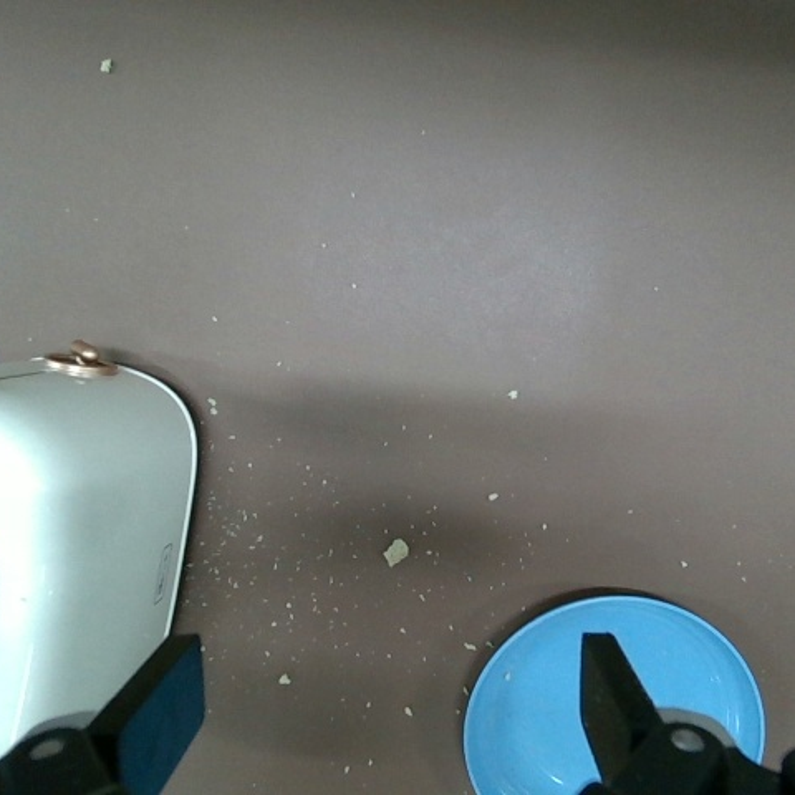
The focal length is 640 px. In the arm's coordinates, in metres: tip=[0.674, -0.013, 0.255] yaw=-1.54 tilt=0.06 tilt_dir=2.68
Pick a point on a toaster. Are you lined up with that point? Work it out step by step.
Toaster: pixel (48, 471)
Spot straight below the gripper: (430, 442)
Gap right in the image ≈ -0.158 m
Gap up in the image ≈ 0.021 m, after correcting for the viewing angle (in raw pixels, the point is below the landing spot)
Image right, in the arm's axes = (cos(yaw), sin(yaw)) = (cos(-1.54), sin(-1.54)) = (0.031, -1.000)
Image up, in the arm's axes = (-sin(yaw), cos(yaw)) = (1.000, 0.031)
Move = gap right × image right + gap up × image up = -0.158 × (0.031, -1.000) + 0.021 × (1.000, 0.031) = (0.016, 0.159) m
New position = tip + move = (0.674, -0.013) + (0.016, 0.159) = (0.690, 0.146) m
Length of the move = √(0.016² + 0.159²) = 0.160 m
Lined up (within 0.02 m)? 0.160 ≥ 0.02, so no
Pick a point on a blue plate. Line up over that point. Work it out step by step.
Blue plate: pixel (525, 744)
Spot straight below the gripper: (430, 442)
Gap right in the image ≈ 0.062 m
Gap up in the image ≈ -0.212 m
Image right, in the arm's axes = (cos(yaw), sin(yaw)) = (cos(-1.54), sin(-1.54)) = (0.031, -1.000)
Image up, in the arm's axes = (-sin(yaw), cos(yaw)) = (1.000, 0.031)
Move = gap right × image right + gap up × image up = 0.062 × (0.031, -1.000) + (-0.212) × (1.000, 0.031) = (-0.210, -0.069) m
New position = tip + move = (0.674, -0.013) + (-0.210, -0.069) = (0.464, -0.082) m
Length of the move = √((-0.210)² + (-0.069)²) = 0.221 m
Lined up already (within 0.02 m)? 0.221 ≥ 0.02, so no
